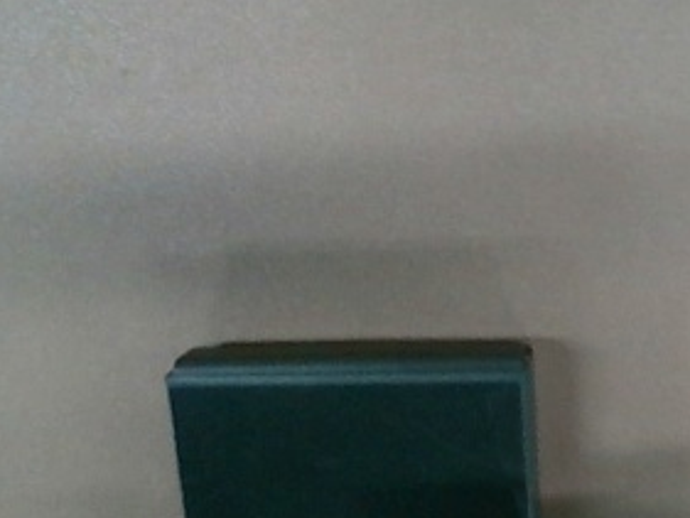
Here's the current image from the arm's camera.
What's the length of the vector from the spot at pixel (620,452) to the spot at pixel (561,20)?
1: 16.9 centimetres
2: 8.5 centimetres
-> 2
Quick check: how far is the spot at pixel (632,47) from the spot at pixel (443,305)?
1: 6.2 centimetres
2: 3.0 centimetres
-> 1
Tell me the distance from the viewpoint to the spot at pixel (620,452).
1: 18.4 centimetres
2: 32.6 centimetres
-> 1
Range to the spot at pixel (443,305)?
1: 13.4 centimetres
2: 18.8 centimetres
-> 2
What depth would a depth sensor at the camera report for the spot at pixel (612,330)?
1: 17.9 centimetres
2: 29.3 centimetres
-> 1
